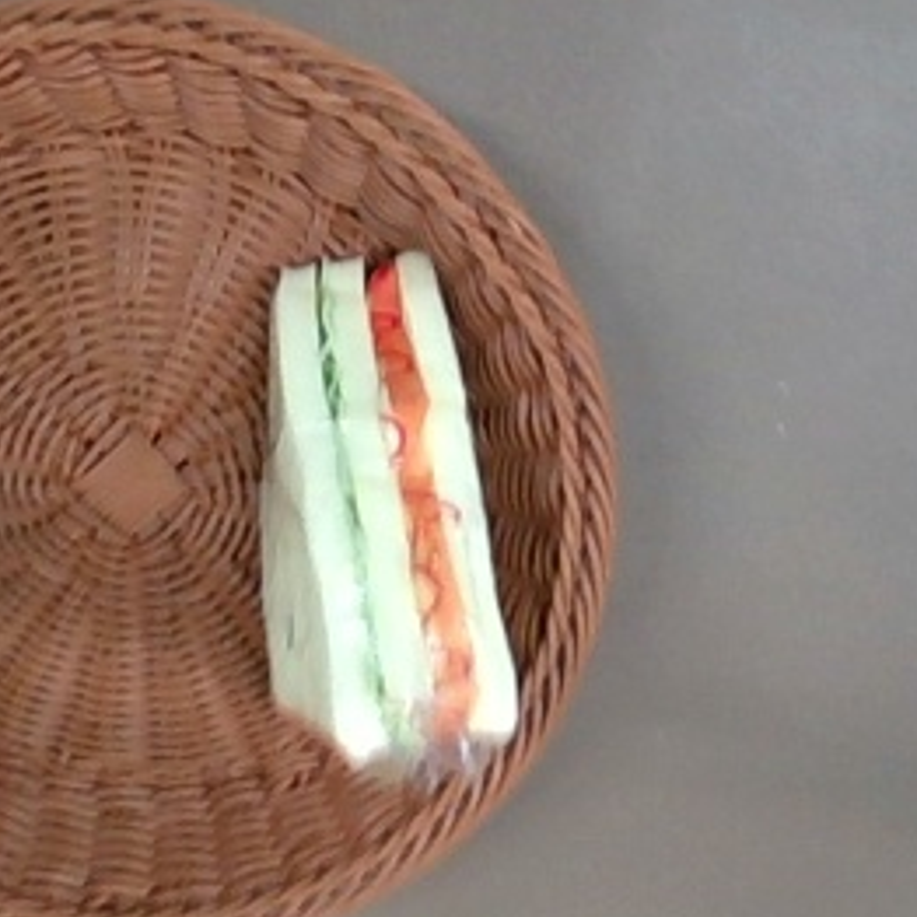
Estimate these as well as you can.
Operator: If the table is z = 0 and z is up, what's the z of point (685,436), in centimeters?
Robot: 0.0 centimeters
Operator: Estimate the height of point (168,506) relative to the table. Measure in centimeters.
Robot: 2.1 centimeters
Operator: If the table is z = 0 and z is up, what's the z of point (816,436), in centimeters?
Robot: 0.0 centimeters
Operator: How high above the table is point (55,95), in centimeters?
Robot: 2.7 centimeters
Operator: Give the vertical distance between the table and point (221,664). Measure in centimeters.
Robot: 2.0 centimeters
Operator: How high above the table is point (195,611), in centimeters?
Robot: 2.0 centimeters
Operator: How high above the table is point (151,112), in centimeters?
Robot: 2.1 centimeters
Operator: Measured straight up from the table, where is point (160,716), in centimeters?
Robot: 1.6 centimeters
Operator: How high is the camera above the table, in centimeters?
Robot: 43.4 centimeters
